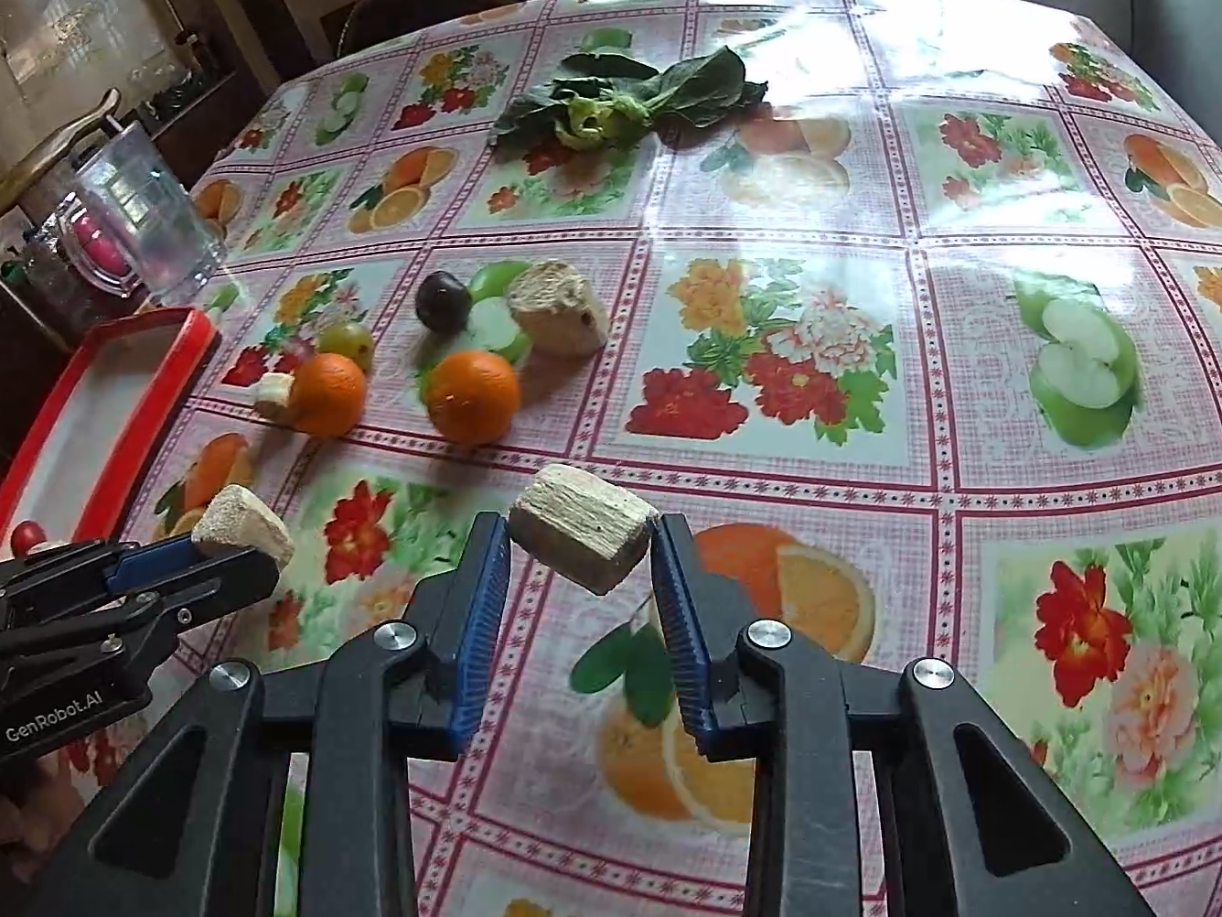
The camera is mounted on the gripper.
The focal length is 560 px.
To be placed on the red-rimmed tray at <122, 359>, does the beige cut chunk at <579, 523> have to go down or up in the frame?
up
Toward the red-rimmed tray at <122, 359>: must the beige cut chunk shift left or right in the frame?
left
Is the beige cut chunk more than 14 mm in width?
yes
Suppose the beige cut chunk doesn't move. Would the red-rimmed tray at <122, 359> have to travel farther from the camera or closer to the camera to reach it?
closer
